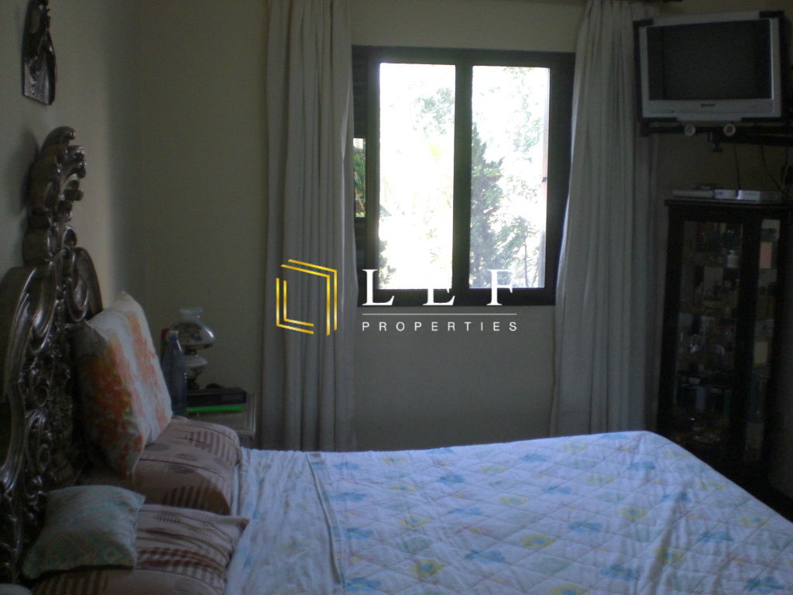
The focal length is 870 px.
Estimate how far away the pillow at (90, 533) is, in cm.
179.6
